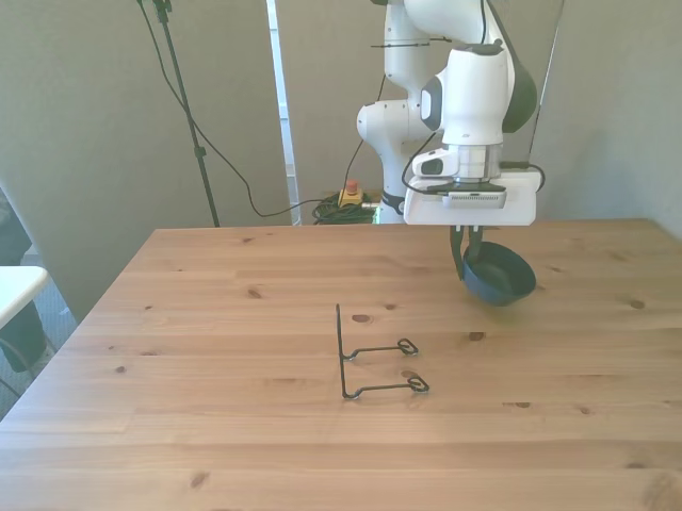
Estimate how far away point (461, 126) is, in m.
0.576
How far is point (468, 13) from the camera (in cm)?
69.9
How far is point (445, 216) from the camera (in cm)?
64.6
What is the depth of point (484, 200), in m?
0.628
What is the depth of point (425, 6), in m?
0.712
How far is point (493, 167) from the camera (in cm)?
59.4
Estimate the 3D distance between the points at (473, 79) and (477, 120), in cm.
5.3
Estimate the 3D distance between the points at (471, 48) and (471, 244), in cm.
28.1
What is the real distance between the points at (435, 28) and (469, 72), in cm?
25.5
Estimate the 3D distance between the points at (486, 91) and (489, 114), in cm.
3.1
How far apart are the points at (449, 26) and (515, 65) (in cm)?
14.9
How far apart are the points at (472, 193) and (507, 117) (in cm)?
13.6
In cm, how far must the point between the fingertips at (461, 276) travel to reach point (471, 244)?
6.3
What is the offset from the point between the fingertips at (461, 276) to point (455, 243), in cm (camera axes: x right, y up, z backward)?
-1.9, 5.4, 3.1
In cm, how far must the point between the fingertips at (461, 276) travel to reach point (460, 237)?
7.3
